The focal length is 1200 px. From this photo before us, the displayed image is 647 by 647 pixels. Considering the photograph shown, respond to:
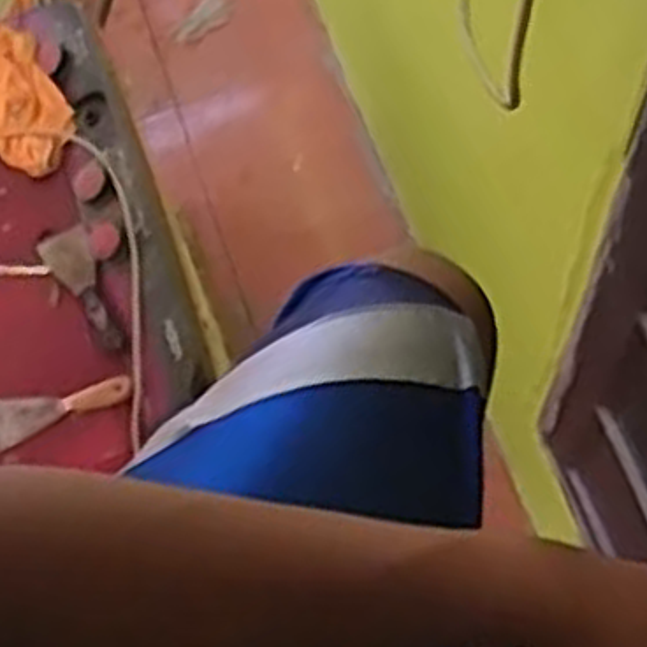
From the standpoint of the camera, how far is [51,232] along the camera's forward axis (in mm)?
1677

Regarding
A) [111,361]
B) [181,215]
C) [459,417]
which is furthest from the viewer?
[181,215]

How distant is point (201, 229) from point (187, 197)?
0.079 m

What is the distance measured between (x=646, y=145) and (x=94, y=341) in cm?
83.8

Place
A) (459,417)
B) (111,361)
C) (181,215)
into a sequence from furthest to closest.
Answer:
(181,215) → (111,361) → (459,417)

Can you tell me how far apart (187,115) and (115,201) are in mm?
1178

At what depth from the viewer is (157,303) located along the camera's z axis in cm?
158.1

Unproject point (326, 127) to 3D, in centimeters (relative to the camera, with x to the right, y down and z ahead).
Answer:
(0.6, -45.7, 278.5)

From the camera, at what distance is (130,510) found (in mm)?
448

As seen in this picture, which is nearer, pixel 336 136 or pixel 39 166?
pixel 39 166

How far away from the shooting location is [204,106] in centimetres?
279.2

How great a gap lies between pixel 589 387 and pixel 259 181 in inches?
53.77

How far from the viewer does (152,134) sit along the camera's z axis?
2.807 metres

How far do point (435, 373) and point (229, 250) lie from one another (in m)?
2.077

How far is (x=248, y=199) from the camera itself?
2.766 m

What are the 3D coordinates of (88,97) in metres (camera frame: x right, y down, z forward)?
(-0.336, -0.324, 1.728)

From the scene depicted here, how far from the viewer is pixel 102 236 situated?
1.620 metres

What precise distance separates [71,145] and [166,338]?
0.330 m

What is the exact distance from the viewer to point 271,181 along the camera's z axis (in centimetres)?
275.9

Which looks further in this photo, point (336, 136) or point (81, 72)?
point (336, 136)

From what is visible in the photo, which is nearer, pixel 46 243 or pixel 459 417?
pixel 459 417

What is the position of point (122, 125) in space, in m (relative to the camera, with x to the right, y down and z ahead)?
(-0.284, -0.280, 1.706)

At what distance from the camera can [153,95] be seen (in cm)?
278.7
